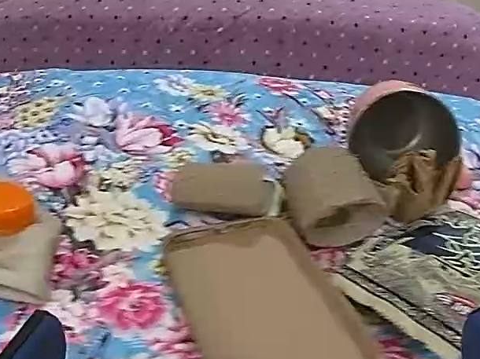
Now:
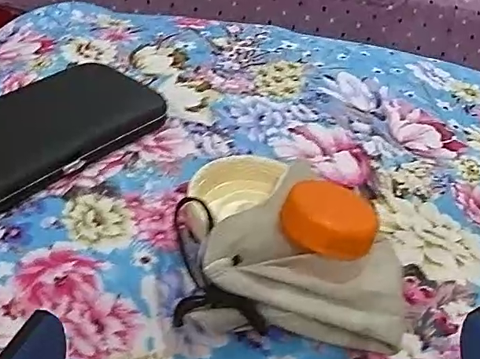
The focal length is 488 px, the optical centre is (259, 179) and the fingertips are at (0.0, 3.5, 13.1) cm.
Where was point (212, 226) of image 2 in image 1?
out of view
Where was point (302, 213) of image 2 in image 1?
out of view
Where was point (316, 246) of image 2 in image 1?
out of view
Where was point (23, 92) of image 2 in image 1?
out of view
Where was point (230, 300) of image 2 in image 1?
out of view
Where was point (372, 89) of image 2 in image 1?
[112, 107]
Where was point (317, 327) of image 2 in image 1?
out of view
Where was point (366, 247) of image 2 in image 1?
[21, 225]
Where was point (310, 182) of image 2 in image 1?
out of view
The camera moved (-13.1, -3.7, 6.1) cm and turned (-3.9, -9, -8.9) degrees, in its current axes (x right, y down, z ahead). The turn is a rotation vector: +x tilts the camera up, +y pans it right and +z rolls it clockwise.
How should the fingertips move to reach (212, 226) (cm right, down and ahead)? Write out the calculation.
Same point in image 1: out of view, so can't triangulate
Depth by eye ≈ 20.0 cm
Right of the camera = (x − centre x) × depth / focal length = (212 − 259) × 20.0 / 488 = -1.9 cm
Down from the camera = (y − centre y) × depth / focal length = (226 − 179) × 20.0 / 488 = 1.9 cm
From the fingertips = (right, down, depth) − fingertips = (-1.9, 1.9, 20.0) − (0.0, 3.5, 13.1) = (-1.9, -1.6, 6.9) cm
Between the fingers? no
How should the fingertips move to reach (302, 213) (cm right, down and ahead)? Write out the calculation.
Same point in image 1: out of view, so can't triangulate
Depth by eye ≈ 18.5 cm
Right of the camera = (x − centre x) × depth / focal length = (302 − 259) × 18.5 / 488 = 1.6 cm
Down from the camera = (y − centre y) × depth / focal length = (213 − 179) × 18.5 / 488 = 1.3 cm
From the fingertips = (right, down, depth) − fingertips = (1.6, 1.3, 18.5) − (0.0, 3.5, 13.1) = (1.6, -2.2, 5.4) cm
Between the fingers? no
